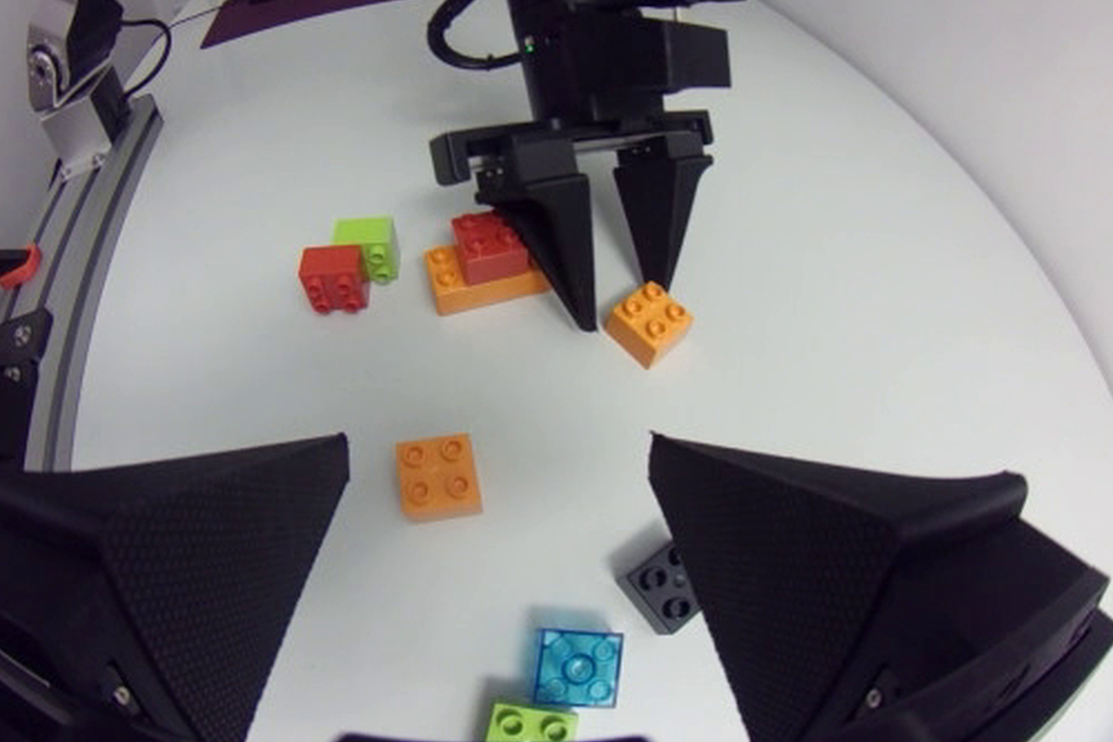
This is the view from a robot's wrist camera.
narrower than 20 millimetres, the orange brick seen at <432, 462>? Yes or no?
no
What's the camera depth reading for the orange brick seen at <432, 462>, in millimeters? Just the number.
199
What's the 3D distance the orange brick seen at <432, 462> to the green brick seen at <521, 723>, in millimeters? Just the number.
111
